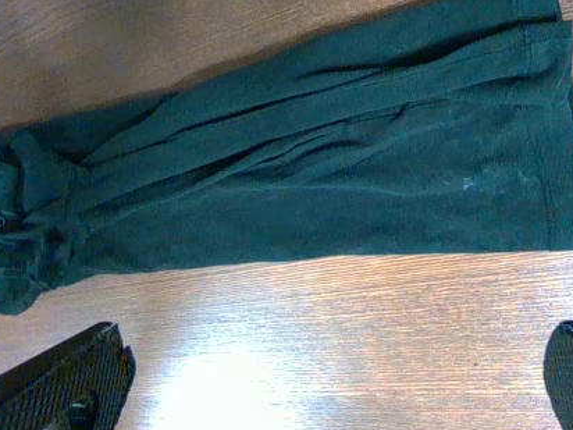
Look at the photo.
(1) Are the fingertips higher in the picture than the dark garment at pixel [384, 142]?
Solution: no
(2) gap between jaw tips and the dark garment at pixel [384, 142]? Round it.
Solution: 8in
